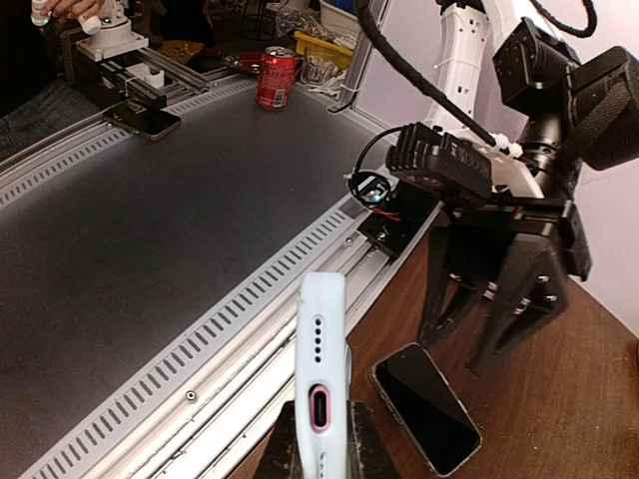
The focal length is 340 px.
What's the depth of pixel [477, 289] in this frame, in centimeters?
Estimated at 22.2 centimeters.
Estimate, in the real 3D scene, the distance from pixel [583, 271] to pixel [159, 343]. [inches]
The distance is about 14.2 inches.
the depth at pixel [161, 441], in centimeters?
Estimated at 24.2 centimeters.
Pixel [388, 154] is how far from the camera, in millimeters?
It's about 166 millimeters away.
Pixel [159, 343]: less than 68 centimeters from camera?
yes
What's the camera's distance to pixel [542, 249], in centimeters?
Roughly 14.6 centimeters from the viewpoint.
